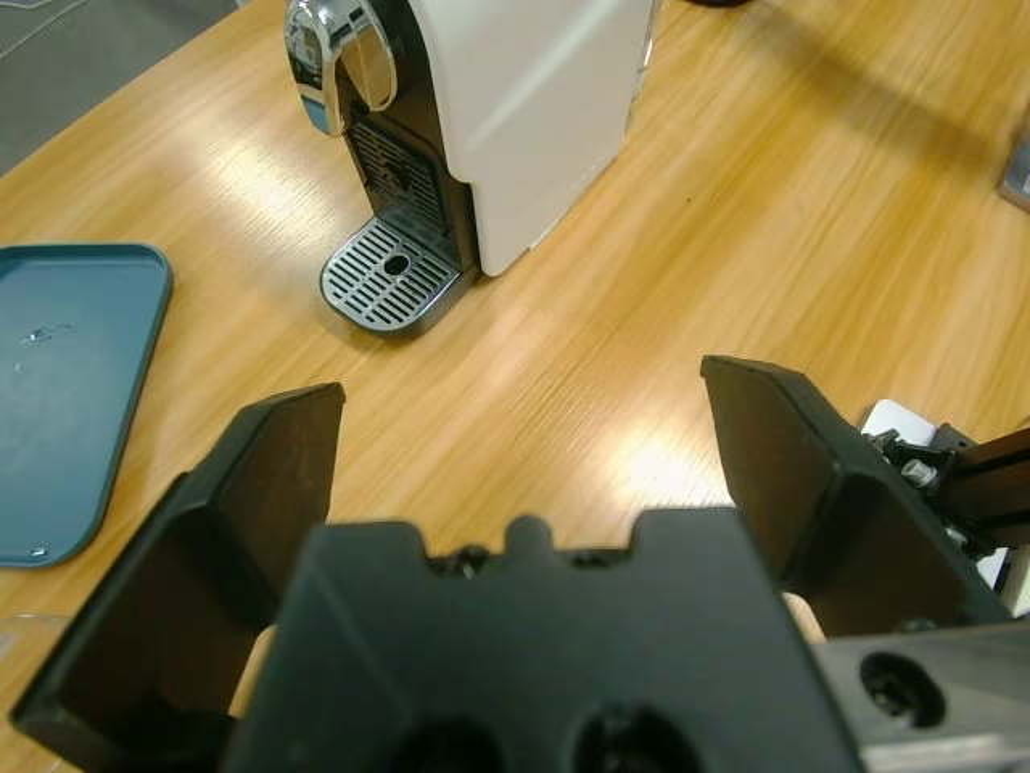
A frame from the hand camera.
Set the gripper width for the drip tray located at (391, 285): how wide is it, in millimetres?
Looks like 88 millimetres.
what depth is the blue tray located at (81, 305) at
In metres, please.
Around 0.353 metres.
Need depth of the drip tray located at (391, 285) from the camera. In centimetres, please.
Estimated at 33.4 centimetres.
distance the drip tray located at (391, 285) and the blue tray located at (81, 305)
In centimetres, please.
approx 24.1 centimetres
